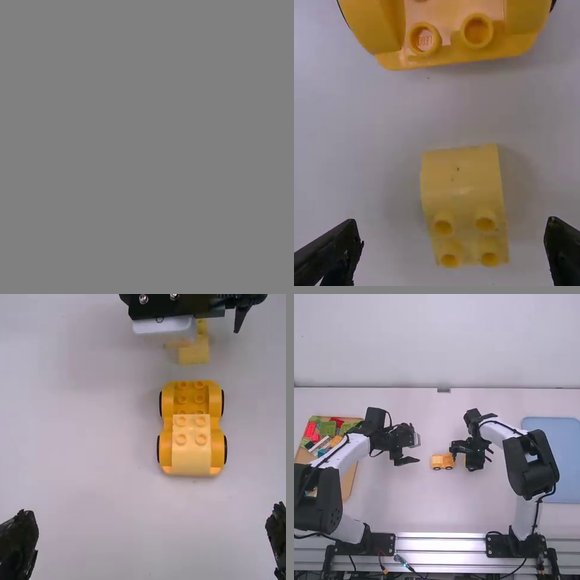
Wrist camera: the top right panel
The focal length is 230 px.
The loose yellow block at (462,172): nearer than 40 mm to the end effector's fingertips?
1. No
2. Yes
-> 2.
